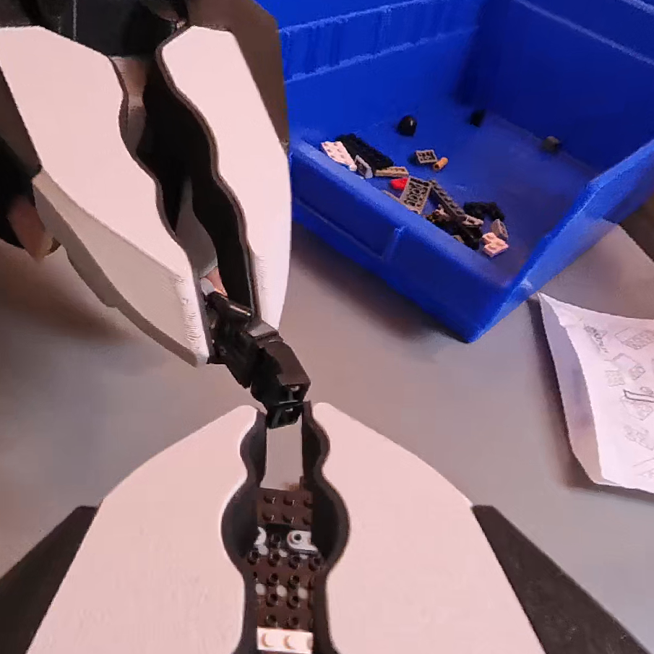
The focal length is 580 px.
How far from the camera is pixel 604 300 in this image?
0.391m

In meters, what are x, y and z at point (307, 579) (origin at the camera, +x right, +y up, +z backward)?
(-0.007, -0.097, -0.206)

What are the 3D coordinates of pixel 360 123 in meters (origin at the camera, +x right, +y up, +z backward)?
(0.022, 0.142, -0.477)

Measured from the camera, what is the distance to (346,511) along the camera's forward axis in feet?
0.297

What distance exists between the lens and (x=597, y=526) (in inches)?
10.10

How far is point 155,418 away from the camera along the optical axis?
0.811 ft

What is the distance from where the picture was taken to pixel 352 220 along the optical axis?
1.075 feet

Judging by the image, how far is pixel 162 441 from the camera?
23.9cm

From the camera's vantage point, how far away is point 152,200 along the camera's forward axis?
0.480 ft

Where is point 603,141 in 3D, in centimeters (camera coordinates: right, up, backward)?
(21.2, 13.3, -51.0)

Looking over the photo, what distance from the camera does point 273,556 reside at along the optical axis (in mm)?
210

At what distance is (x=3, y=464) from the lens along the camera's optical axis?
214mm

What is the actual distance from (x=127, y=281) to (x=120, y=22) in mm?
84
